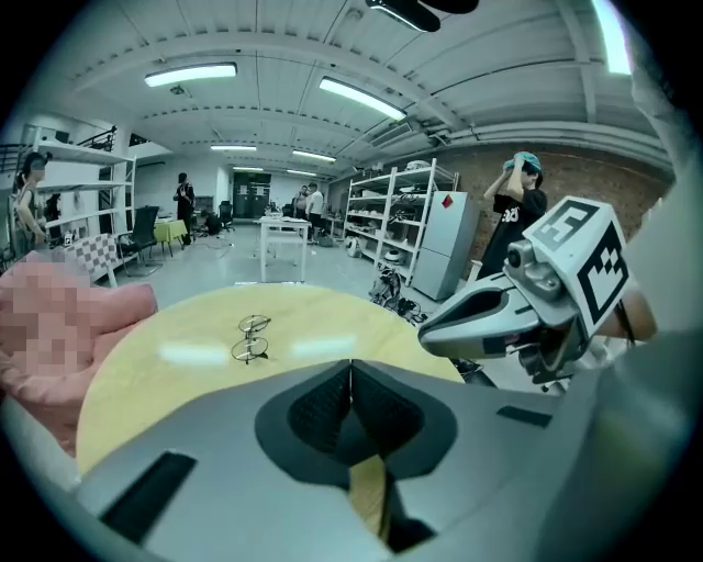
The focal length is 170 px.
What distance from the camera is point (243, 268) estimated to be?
7.969 feet

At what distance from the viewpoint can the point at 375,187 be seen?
4011 mm

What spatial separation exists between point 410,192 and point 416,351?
118.14 inches

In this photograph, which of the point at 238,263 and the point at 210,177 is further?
the point at 210,177

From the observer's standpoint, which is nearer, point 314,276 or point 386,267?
point 314,276

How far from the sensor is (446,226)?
203.4 cm

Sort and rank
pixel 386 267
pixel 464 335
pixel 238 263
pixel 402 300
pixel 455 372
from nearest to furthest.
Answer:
pixel 464 335, pixel 455 372, pixel 402 300, pixel 238 263, pixel 386 267

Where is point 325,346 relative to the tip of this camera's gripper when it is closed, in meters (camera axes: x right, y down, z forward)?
(-0.049, 0.064, 0.165)

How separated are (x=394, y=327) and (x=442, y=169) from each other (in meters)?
2.862

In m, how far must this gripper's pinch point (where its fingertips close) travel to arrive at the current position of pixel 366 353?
0.181

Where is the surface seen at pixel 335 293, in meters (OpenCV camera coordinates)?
(-0.039, 0.042, 0.474)

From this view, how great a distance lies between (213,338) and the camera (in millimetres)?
227

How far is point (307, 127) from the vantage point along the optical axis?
9.301ft

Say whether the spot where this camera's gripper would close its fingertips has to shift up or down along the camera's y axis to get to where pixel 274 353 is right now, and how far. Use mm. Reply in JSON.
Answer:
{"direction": "down", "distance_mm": 65}

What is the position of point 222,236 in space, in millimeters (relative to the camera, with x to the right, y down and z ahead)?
(-3745, -1263, 4131)

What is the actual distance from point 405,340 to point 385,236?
3303 millimetres

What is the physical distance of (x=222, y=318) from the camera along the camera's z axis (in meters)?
0.278

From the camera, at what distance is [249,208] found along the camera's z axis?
5.104 meters

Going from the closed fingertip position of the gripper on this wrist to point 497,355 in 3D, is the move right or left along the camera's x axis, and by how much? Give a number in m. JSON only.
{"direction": "right", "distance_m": 0.111}

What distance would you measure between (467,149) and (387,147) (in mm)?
1732

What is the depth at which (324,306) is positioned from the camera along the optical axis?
398 millimetres

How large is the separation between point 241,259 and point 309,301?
304.7cm

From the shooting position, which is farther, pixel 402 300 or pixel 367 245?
pixel 367 245

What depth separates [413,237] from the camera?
3152mm

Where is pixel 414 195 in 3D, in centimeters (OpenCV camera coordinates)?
(108.1, -137.9, 246.8)

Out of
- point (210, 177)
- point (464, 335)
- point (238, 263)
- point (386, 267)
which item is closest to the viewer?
point (464, 335)

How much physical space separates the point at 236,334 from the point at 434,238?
8.345ft
